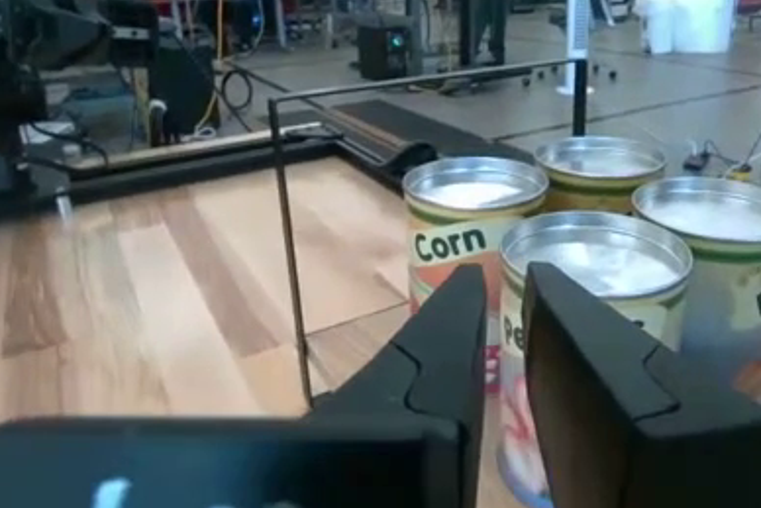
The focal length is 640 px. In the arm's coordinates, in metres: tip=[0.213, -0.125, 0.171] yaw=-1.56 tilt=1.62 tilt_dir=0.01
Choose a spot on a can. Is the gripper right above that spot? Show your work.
Can: at (620, 255)
Spot straight below the gripper: below the image
Offset right in the image ≈ 0.050 m
Offset up in the image ≈ 0.110 m
Image right, in the arm's axes = (cos(yaw), sin(yaw)) = (cos(-1.56), sin(-1.56)) = (0.011, -1.000)
Image up, in the arm's axes = (-sin(yaw), cos(yaw)) = (1.000, 0.011)
Move = offset right × image right + offset up × image up = 0.050 × (0.011, -1.000) + 0.110 × (1.000, 0.011) = (0.111, -0.049) m
Goal = tip + move = (0.213, -0.125) + (0.111, -0.049) = (0.324, -0.174) m
Length of the move = √(0.111² + (-0.049)²) = 0.121 m
Lined up (within 0.02 m)? 0.121 ≥ 0.02, so no
